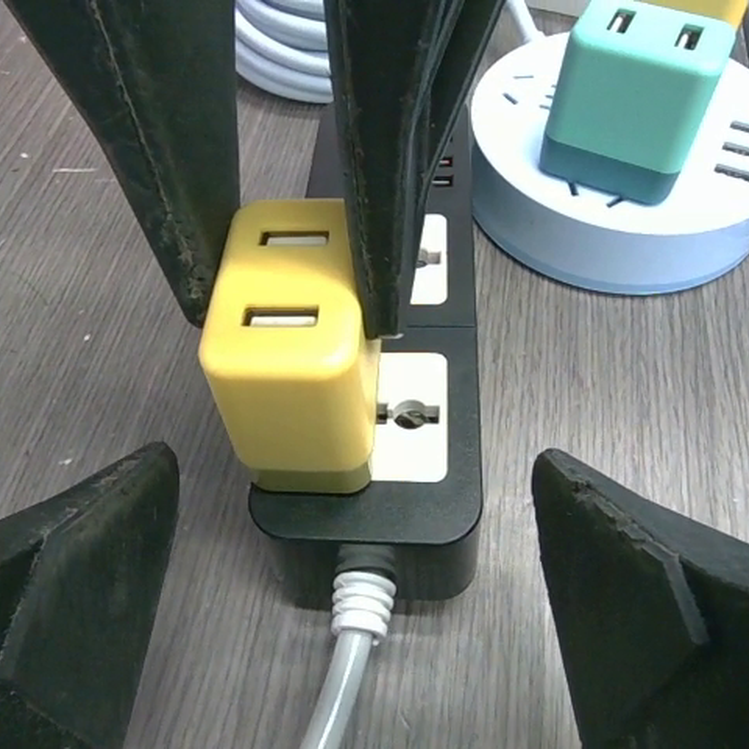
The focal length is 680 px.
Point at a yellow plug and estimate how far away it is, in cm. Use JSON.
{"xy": [291, 358], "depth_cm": 10.5}
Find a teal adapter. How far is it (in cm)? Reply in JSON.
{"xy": [649, 50], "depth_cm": 17.1}
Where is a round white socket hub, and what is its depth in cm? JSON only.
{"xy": [612, 245], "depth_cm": 20.4}
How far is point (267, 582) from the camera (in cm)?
17.5
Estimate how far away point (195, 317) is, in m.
0.121
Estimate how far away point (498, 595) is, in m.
0.172
